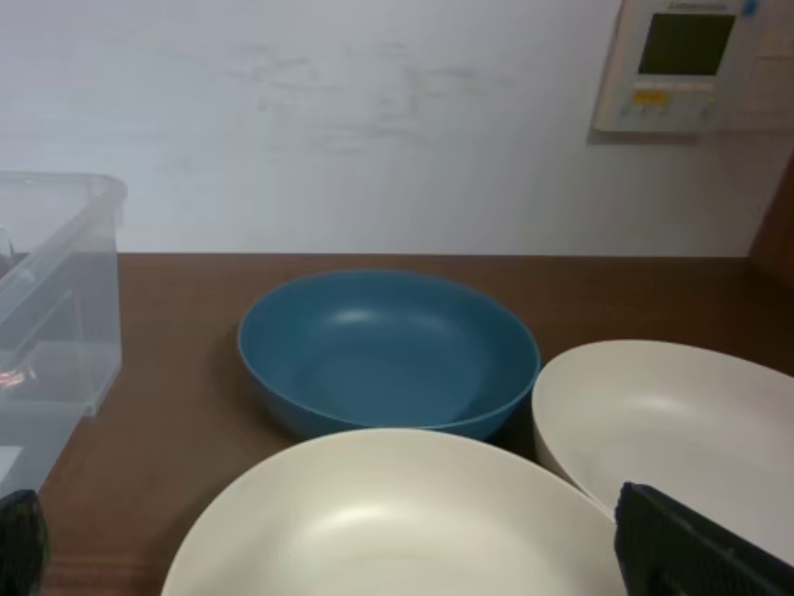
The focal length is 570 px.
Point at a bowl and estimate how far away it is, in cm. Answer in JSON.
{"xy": [380, 348], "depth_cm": 45.1}
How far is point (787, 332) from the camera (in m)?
0.509
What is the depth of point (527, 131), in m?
0.576
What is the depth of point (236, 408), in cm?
39.0
